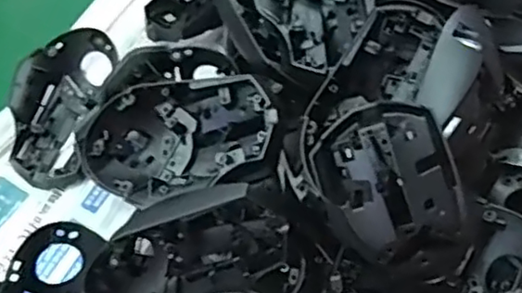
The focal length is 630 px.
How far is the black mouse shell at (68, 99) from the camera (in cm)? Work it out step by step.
Edge pixels: (81, 28), (34, 188)
True span: about 12.1 cm
Apparent span = sqrt((81 - 34)^2 + (188 - 28)^2) = 167 px
Depth = focal length * true span / apparent span = 630 * 12.1 / 167 = 45.6 cm
